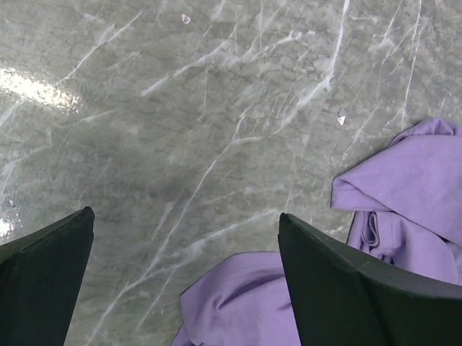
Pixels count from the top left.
<question>The purple cloth located at (237, 330) is to the right of the end effector, true?</question>
<answer>Yes.</answer>
